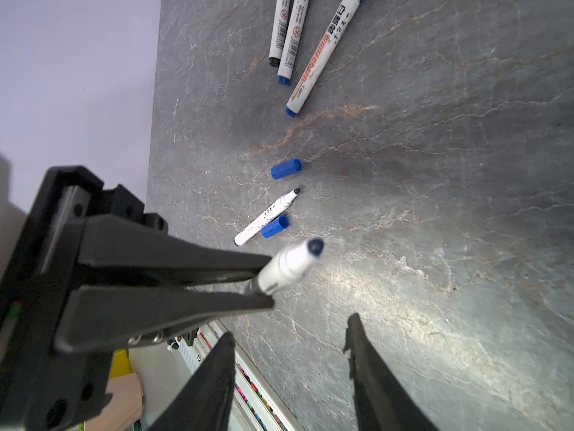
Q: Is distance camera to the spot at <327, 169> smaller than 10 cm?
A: No.
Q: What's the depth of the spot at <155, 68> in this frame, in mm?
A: It's about 595 mm away.
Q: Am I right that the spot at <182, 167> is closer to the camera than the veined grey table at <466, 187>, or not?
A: No.
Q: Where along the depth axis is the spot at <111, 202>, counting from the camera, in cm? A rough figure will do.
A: I'd estimate 14 cm.
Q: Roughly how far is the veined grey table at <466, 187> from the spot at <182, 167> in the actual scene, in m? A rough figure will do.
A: It comes to 0.45 m.
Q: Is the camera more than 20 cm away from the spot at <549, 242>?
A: No.
